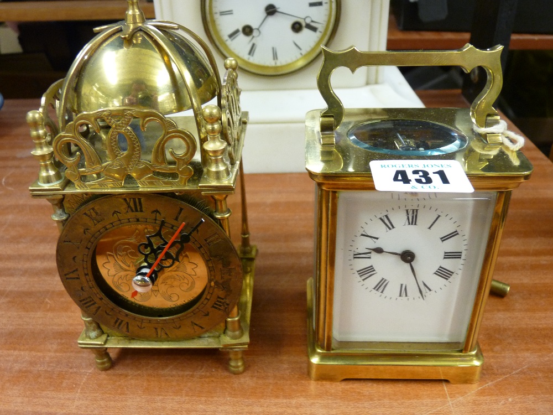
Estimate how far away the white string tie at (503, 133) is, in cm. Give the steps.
Edge pixels: (473, 123), (521, 147)
True size ≈ 2.3 cm
Size in the image = √((521 - 473)² + (147 - 123)²) = 54 px
Focal length ≈ 500 px
Distance = focal length · true size / size in the image = 500 · 2.3 / 54 = 21.3 cm
